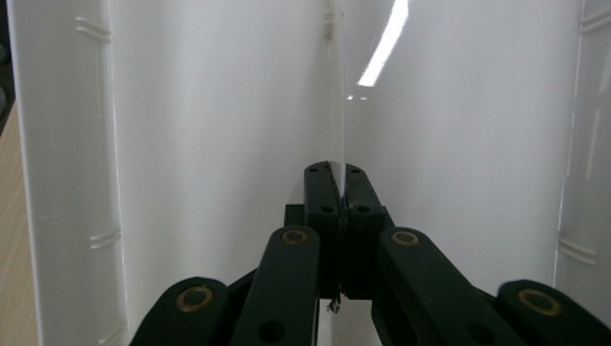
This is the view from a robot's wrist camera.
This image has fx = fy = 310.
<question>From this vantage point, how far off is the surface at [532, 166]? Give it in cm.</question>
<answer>16 cm</answer>
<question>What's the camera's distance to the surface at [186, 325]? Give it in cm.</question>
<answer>5 cm</answer>
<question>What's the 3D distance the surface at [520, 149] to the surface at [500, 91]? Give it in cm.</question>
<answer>3 cm</answer>
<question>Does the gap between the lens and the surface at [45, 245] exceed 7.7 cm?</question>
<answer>yes</answer>
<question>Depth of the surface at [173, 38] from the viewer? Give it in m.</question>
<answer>0.17 m</answer>
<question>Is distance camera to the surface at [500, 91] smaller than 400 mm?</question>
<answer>yes</answer>
